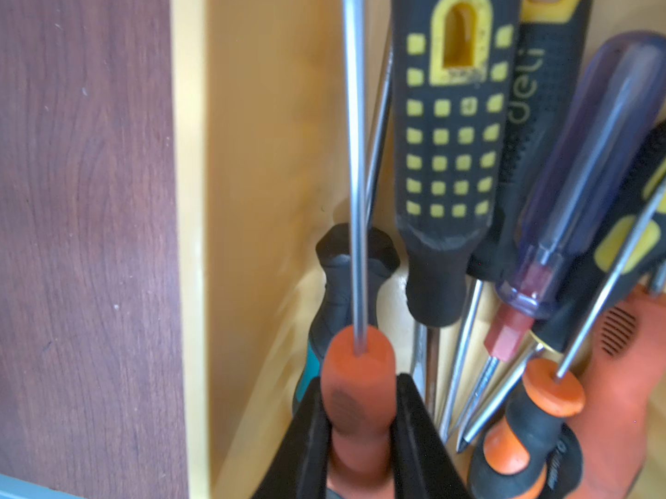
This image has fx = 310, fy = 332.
From the wrist cam's point of view, where is the screwdriver located at column 358, row 358 relative to the gripper's aim, horizontally and vertically? Use a full sentence.
The offset is 0.2 centimeters to the left and 2.7 centimeters up.
